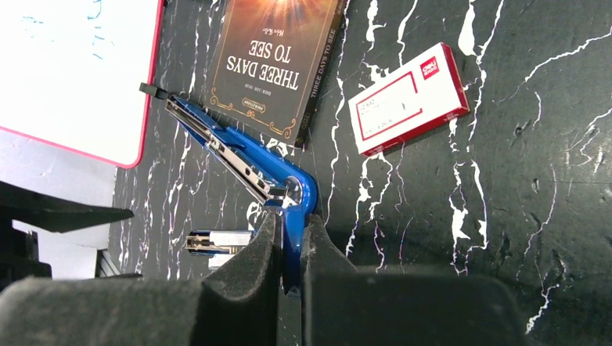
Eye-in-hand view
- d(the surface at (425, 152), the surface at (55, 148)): 0.787 m
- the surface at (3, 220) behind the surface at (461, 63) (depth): 0.094 m
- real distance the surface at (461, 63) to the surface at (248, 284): 0.167 m
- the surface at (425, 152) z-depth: 0.192 m
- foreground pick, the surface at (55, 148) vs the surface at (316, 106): the surface at (316, 106)
